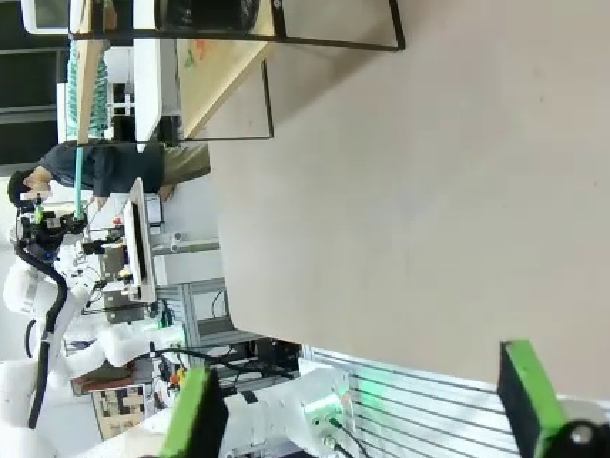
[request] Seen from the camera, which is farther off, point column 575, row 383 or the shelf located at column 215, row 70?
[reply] The shelf located at column 215, row 70.
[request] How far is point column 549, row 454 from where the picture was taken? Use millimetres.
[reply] 91 millimetres.
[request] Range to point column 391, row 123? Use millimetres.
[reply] 597 millimetres.
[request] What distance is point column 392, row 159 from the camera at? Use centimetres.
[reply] 60.5 centimetres.
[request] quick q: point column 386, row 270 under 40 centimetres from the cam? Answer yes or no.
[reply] No.
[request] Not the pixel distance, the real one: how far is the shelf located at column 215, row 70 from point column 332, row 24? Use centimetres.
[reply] 17.9 centimetres.
